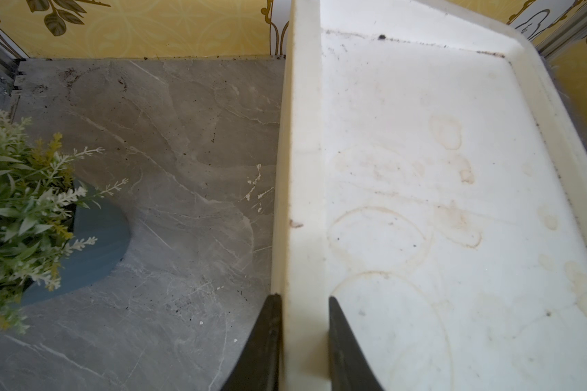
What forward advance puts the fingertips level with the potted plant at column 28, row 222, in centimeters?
7 centimeters in the pointing direction.
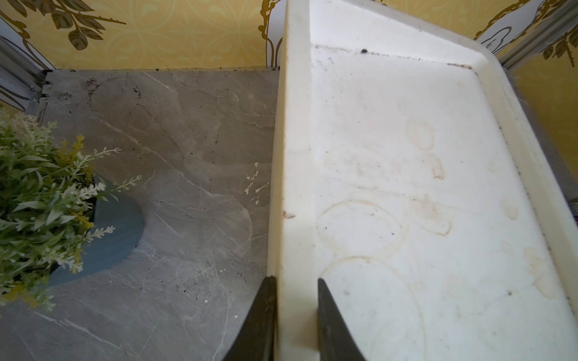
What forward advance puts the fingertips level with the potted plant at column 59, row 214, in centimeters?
8 centimeters in the pointing direction.
